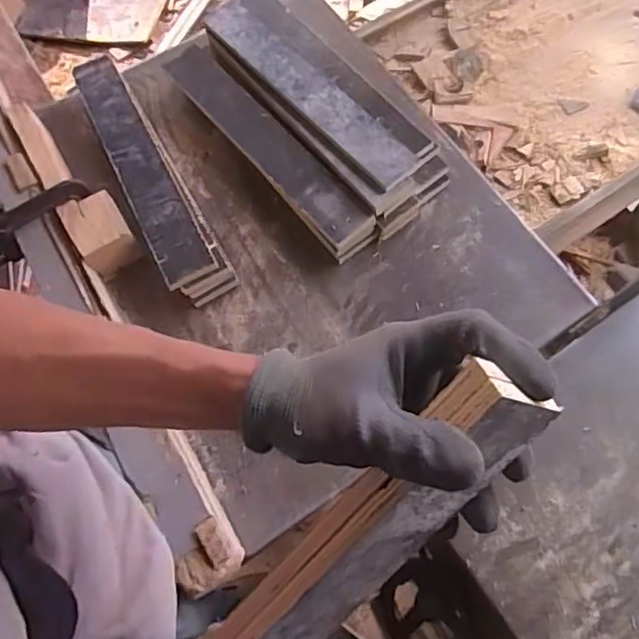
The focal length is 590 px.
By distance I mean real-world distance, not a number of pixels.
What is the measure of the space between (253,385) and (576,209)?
0.687 metres

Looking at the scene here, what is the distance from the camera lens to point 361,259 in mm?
790

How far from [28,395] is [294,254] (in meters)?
0.502

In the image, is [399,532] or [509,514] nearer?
[399,532]

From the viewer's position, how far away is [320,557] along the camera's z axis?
32.7 centimetres

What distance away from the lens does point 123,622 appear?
45.3 cm

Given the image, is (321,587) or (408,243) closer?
(321,587)

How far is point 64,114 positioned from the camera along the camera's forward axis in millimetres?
916

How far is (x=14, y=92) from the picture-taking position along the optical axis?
938 mm

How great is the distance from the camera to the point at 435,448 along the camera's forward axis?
266 mm

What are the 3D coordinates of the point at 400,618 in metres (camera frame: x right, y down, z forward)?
(0.111, 0.386, 0.808)

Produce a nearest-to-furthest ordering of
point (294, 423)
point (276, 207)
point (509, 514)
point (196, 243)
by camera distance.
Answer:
point (294, 423) < point (509, 514) < point (196, 243) < point (276, 207)

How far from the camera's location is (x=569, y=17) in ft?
3.328

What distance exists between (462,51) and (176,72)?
1.613 feet

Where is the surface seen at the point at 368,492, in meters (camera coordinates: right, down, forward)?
(0.027, 0.086, 0.310)

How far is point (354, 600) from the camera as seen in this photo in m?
0.358

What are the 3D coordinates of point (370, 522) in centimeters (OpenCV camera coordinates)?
(2.8, 10.0, 30.8)

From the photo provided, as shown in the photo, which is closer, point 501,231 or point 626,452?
point 626,452

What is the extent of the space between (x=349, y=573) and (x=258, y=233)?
558mm

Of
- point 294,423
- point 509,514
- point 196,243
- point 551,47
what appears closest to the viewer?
point 294,423

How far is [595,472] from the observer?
0.666 metres

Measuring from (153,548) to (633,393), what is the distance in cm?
54.7

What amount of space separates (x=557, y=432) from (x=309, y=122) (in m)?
0.507
